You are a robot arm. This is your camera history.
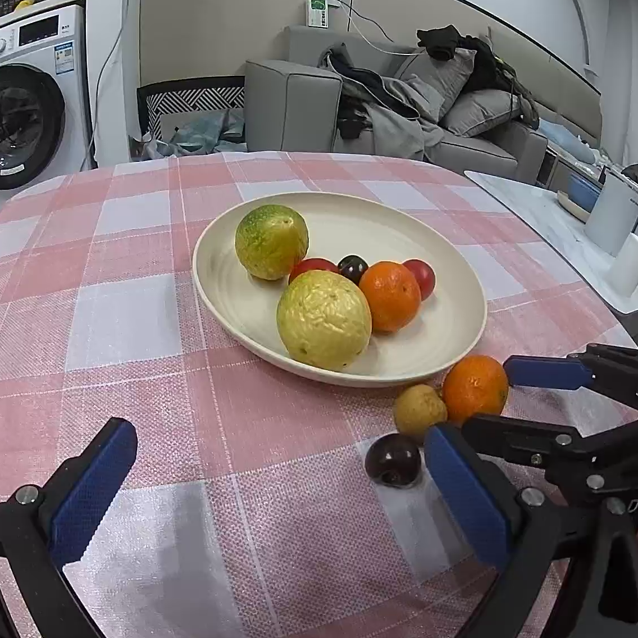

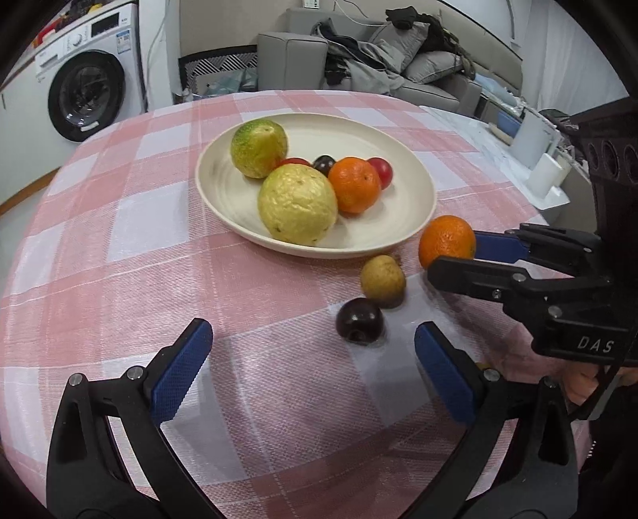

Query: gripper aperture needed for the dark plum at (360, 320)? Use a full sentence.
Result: The dark plum at (360, 320) measures 2.4 centimeters across.
